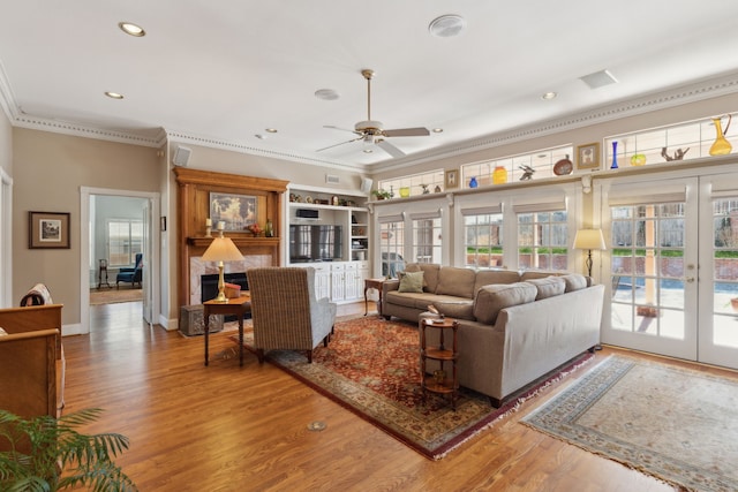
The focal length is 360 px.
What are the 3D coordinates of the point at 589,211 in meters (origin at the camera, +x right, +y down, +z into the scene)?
(2.78, -0.43, 4.52)

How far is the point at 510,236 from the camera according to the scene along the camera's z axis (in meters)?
5.36

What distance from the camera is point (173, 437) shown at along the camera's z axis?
2.38 meters

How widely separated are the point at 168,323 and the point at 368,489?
439cm

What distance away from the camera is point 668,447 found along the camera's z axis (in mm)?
2248

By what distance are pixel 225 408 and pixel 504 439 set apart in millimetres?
2041

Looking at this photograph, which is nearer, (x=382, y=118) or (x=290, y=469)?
(x=290, y=469)

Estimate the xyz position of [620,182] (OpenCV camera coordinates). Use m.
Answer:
(2.98, -0.75, 4.25)

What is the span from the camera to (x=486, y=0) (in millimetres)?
2412

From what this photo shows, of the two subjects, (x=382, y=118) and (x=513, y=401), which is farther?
(x=382, y=118)

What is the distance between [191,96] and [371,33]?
2.35m

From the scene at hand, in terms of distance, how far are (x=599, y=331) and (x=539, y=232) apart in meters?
1.52

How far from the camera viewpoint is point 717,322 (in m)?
3.66

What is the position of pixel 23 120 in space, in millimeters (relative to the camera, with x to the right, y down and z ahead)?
(-4387, -1596, 4562)

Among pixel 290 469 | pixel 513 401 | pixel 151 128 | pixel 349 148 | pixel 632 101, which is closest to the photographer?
pixel 290 469

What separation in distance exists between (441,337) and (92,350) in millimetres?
4155

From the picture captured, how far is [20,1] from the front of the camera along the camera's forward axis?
7.92ft

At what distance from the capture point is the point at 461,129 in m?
5.23

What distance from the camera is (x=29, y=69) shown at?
11.1 feet

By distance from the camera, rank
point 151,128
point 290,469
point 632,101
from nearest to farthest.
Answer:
point 290,469
point 632,101
point 151,128

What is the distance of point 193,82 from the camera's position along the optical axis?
3.68 meters

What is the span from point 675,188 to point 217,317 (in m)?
5.83

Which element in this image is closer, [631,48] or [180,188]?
[631,48]
